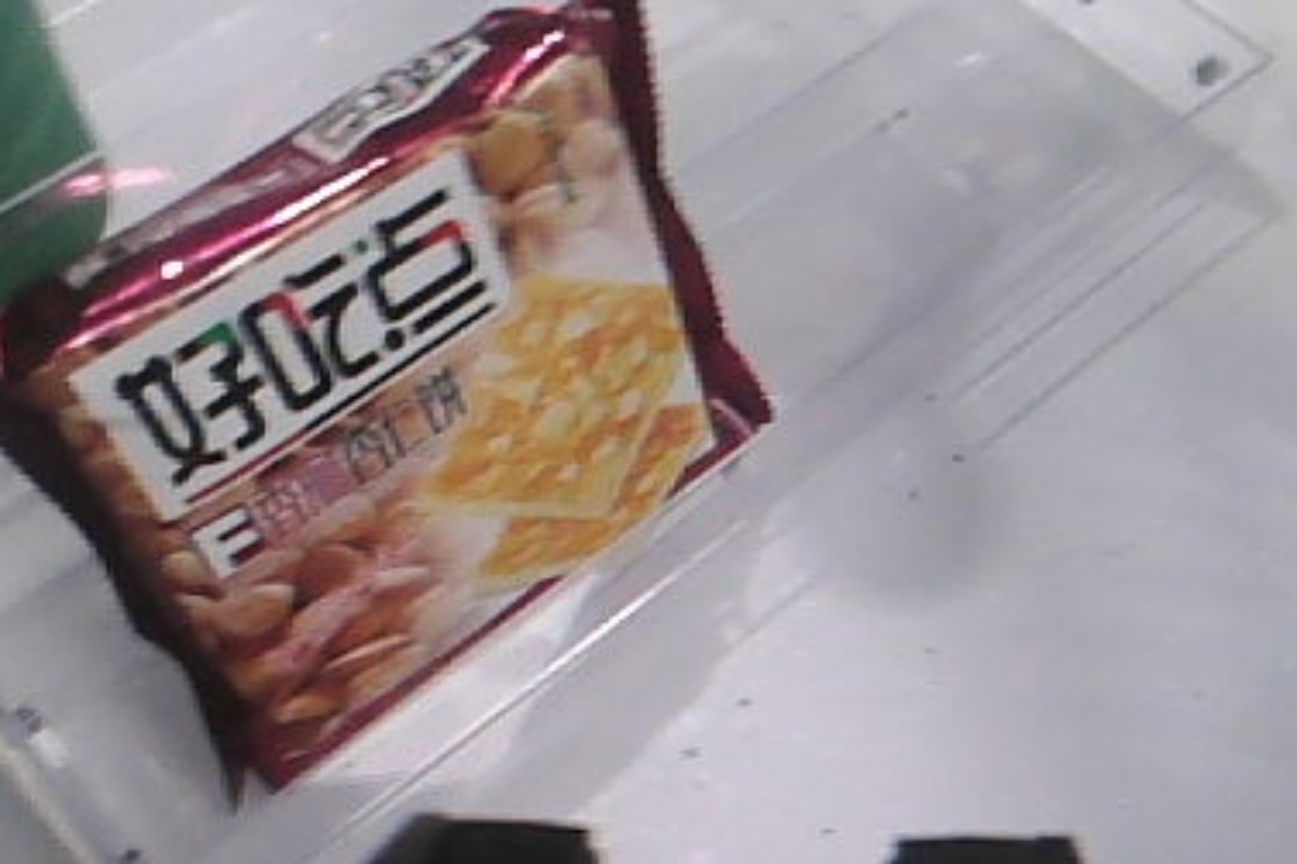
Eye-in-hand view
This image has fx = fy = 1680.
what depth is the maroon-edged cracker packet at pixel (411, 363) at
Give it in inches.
12.9 inches
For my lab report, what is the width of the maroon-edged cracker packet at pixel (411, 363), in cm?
13.6 centimetres
